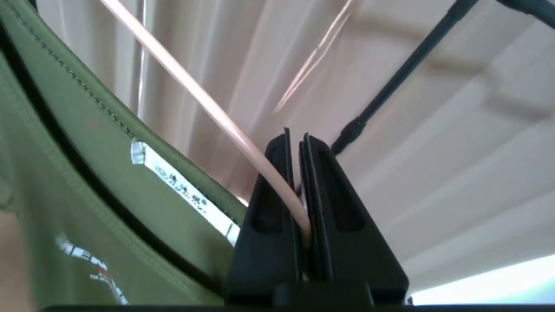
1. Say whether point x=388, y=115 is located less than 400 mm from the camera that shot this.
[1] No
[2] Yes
1
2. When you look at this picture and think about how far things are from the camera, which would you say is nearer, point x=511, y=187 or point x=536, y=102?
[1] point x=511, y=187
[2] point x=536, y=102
2
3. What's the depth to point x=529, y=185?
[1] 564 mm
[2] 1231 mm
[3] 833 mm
3
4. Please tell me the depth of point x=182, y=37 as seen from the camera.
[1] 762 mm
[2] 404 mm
1
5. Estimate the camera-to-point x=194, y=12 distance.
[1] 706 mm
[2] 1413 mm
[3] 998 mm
1
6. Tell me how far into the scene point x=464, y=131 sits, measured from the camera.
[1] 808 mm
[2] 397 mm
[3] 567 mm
1
